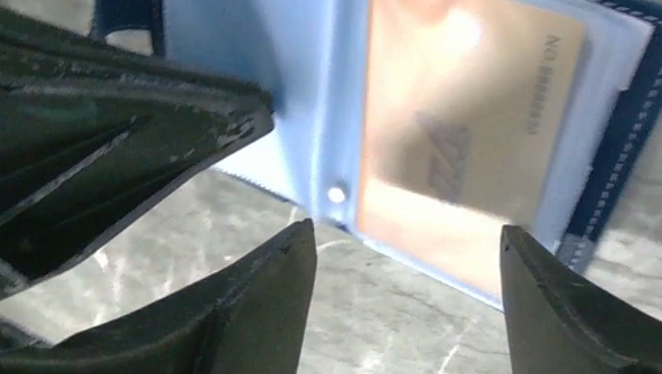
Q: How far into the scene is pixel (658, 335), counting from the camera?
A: 70 millimeters.
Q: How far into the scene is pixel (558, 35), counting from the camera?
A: 121 millimeters.
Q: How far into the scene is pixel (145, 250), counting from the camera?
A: 289 millimeters.
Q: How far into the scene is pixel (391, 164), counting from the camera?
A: 165 millimeters.
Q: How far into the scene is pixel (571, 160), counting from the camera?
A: 133 millimeters.
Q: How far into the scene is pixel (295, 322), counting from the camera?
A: 131 millimeters.
